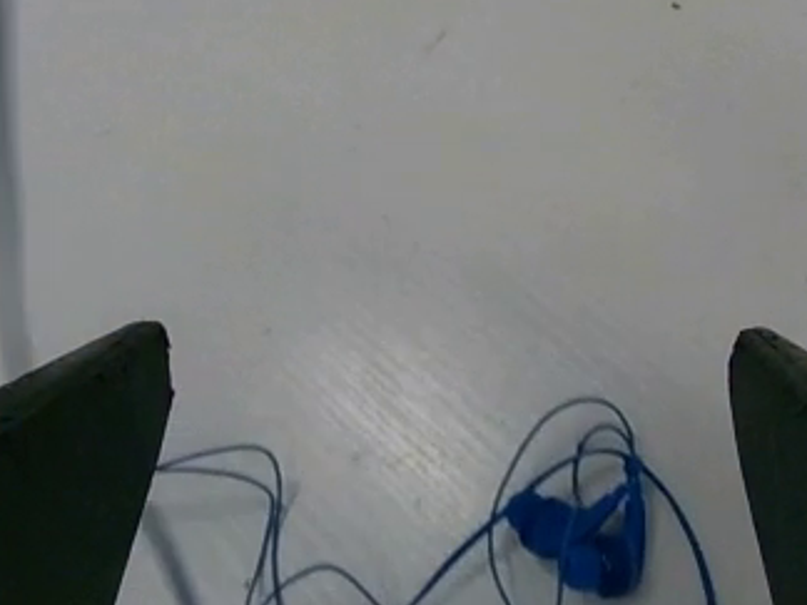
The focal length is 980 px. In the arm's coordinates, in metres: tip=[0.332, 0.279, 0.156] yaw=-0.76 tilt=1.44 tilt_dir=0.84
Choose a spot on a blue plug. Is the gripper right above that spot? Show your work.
Blue plug: at (584, 539)
Where the gripper would land: (570, 557)
Error right in the picture ≈ 0.004 m
Error up in the picture ≈ 0.005 m
Picture right, in the arm's axes = (cos(yaw), sin(yaw)) = (cos(-0.76), sin(-0.76)) = (0.725, -0.689)
Picture up, in the arm's axes = (-sin(yaw), cos(yaw)) = (0.689, 0.725)
Move = error right × picture right + error up × picture up = 0.004 × (0.725, -0.689) + 0.005 × (0.689, 0.725) = (0.006, 0.001) m
Target = tip + move = (0.332, 0.279) + (0.006, 0.001) = (0.338, 0.280) m
Length of the move = √(0.006² + 0.001²) = 0.006 m
Lined up (within 0.02 m)? 0.006 < 0.02, so yes
